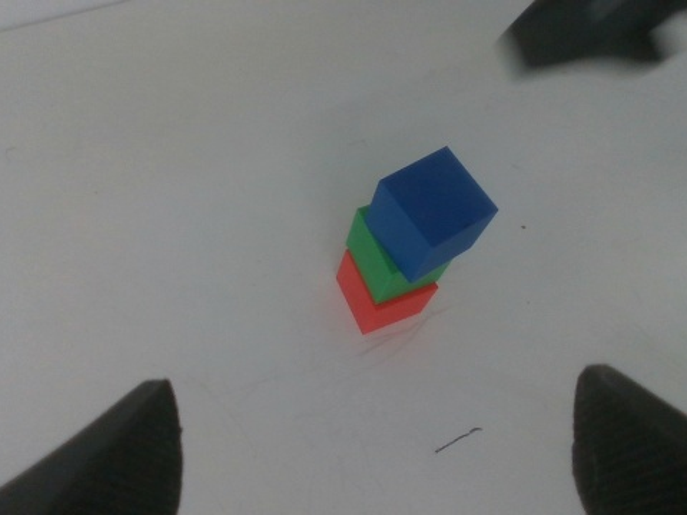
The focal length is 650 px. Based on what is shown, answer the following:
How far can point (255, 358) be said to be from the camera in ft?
1.52

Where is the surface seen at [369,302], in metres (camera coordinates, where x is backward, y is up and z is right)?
(-0.443, -0.031, 0.018)

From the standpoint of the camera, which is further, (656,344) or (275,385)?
(656,344)

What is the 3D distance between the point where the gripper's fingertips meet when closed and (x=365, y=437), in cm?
34.4

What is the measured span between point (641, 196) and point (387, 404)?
0.32m

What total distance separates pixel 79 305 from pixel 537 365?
1.113ft

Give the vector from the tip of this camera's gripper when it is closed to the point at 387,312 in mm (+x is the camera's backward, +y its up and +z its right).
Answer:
(-331, -7, 23)

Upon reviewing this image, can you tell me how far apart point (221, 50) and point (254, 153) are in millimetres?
123

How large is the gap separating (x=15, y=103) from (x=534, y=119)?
458mm

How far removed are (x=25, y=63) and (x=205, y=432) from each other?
352 mm

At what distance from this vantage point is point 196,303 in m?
0.48

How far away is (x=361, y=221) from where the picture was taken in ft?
1.34

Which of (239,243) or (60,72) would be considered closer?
(239,243)

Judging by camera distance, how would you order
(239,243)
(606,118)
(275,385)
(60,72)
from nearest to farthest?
(275,385) < (239,243) < (60,72) < (606,118)

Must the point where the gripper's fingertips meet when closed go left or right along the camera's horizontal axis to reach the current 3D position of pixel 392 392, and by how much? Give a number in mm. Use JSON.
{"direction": "right", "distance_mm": 29}

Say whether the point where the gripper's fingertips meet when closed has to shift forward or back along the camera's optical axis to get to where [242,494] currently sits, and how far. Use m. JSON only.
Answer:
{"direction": "forward", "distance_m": 0.302}

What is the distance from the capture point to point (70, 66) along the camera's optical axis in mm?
566

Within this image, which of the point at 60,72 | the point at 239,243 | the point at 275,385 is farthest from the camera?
the point at 60,72

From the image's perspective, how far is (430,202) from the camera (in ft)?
1.21

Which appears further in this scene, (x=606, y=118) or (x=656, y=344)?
(x=606, y=118)

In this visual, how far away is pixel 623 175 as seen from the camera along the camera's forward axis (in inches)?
23.52

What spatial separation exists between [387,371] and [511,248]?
0.16 meters

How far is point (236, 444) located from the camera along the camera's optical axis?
0.43m

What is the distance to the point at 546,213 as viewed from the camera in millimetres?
565

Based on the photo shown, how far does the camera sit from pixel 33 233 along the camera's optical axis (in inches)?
19.08

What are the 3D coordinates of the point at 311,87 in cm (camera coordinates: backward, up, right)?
(-61.6, 16.1, -3.0)

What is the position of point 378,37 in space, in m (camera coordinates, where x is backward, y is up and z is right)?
(-0.659, 0.223, 0.036)
